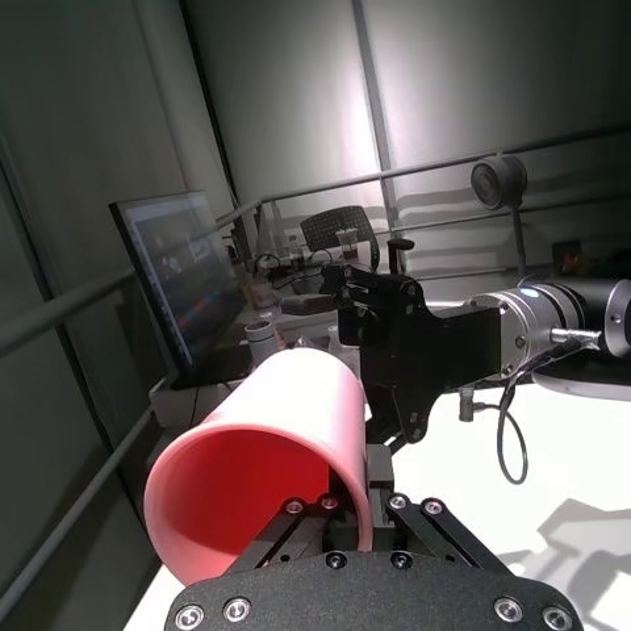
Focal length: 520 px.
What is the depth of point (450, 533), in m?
0.130
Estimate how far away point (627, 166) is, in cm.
288.1
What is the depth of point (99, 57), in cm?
176.4
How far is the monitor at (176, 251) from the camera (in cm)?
114.2
